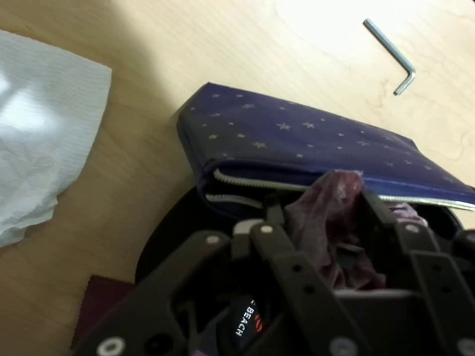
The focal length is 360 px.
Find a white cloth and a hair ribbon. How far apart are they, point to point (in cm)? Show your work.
White cloth: pixel (22, 133), depth ~ 25.8 cm
Hair ribbon: pixel (321, 217), depth ~ 15.5 cm
Gap in the image plane ~ 20.0 cm
Depth gap = 25.8 - 15.5 = 10.3 cm
Total distance = sqrt(gap in the image plane**2 + depth gap**2) = sqrt(20.0**2 + 10.3**2) = 22.5 cm
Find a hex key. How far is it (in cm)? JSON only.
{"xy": [390, 47], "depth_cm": 26.9}
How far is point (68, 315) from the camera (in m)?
0.31
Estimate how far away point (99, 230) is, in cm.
29.1
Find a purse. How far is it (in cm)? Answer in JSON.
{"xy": [278, 128], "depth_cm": 20.6}
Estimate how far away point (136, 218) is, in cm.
29.1
